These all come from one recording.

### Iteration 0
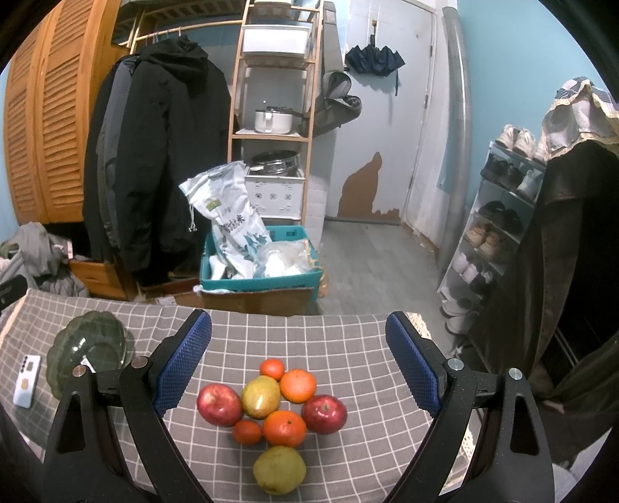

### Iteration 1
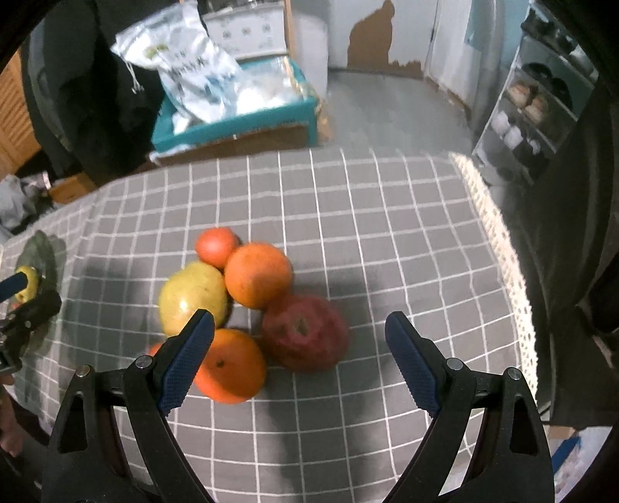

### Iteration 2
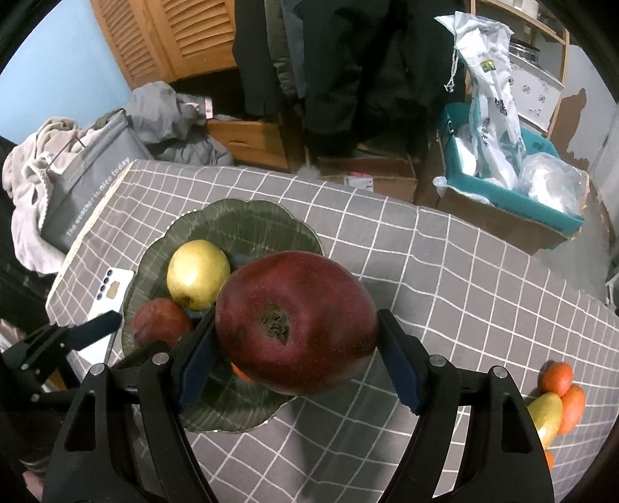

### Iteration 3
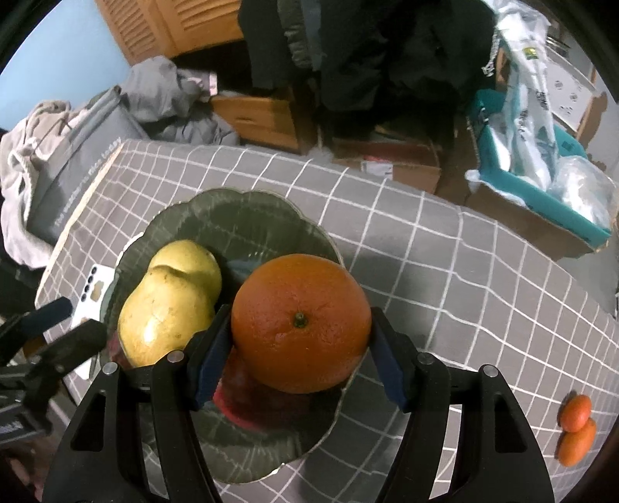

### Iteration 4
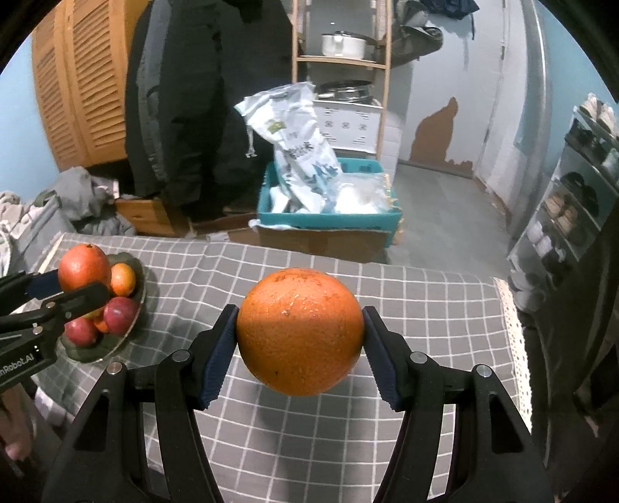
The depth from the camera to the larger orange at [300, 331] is 8.9 cm.
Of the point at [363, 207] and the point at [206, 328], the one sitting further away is the point at [363, 207].
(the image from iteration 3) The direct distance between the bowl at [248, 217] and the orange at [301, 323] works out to 14.4 cm.
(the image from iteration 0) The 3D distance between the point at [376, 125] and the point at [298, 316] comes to 153.2 cm.
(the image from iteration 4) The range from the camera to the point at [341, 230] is 57.2 cm.
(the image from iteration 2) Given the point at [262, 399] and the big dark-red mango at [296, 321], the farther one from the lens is the point at [262, 399].
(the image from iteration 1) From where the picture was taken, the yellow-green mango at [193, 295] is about 18.5 cm away.
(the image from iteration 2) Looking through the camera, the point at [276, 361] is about 7.8 cm away.
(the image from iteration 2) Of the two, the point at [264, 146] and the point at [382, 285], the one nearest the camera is the point at [382, 285].
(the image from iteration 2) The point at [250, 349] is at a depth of 8.1 cm.
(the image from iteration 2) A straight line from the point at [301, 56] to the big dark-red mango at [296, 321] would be 47.5 cm long.
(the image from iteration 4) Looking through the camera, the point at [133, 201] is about 84.4 cm away.
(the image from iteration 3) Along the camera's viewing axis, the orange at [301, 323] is 8.6 cm out.
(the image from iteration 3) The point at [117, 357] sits 13.3 cm from the camera.
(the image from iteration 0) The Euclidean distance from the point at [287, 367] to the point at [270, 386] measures 9.1 cm.
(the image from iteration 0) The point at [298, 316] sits 49.8 cm from the camera.
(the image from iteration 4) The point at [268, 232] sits 58.8 cm from the camera.
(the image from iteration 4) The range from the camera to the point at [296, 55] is 55.4 cm.
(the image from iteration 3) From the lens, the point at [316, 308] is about 8.9 cm away.
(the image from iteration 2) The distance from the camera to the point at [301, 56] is 34.5 cm.
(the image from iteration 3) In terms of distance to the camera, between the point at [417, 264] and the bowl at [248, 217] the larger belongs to the bowl at [248, 217].
